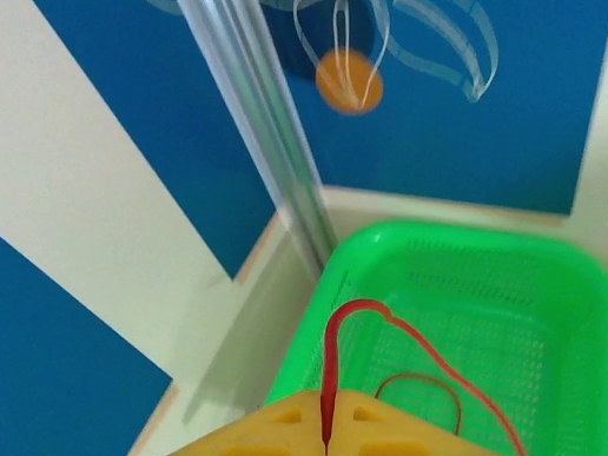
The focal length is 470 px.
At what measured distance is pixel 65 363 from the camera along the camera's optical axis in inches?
12.30

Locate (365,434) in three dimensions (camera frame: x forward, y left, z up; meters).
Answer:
(0.072, -0.010, -0.033)

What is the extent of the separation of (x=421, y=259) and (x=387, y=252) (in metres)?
0.038

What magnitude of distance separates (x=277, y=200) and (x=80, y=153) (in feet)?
0.780

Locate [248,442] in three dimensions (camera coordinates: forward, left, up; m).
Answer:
(0.071, 0.009, -0.033)

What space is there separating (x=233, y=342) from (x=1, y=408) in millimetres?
230

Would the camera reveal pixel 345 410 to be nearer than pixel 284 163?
Yes

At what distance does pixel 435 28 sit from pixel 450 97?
0.058 metres

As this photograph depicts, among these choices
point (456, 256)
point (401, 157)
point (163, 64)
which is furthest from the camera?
point (456, 256)

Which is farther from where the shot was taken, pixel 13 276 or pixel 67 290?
pixel 67 290

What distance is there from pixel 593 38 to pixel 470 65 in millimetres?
78

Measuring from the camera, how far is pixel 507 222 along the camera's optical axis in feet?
1.452

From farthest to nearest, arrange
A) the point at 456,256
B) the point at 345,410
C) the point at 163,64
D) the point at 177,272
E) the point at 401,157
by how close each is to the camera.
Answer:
the point at 456,256, the point at 401,157, the point at 177,272, the point at 163,64, the point at 345,410

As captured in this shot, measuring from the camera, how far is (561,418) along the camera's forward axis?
390mm

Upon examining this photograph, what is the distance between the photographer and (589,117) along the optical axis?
327 mm

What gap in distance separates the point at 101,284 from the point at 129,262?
1.04 inches

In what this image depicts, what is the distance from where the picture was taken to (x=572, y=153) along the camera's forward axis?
35.6 centimetres

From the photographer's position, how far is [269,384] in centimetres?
55.8

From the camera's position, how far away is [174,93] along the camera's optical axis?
0.362m

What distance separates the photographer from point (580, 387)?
1.210 ft

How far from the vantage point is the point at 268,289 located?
0.526 meters

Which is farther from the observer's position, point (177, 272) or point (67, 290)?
point (177, 272)

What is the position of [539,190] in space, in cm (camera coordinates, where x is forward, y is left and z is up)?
(39.8, -20.6, 3.3)
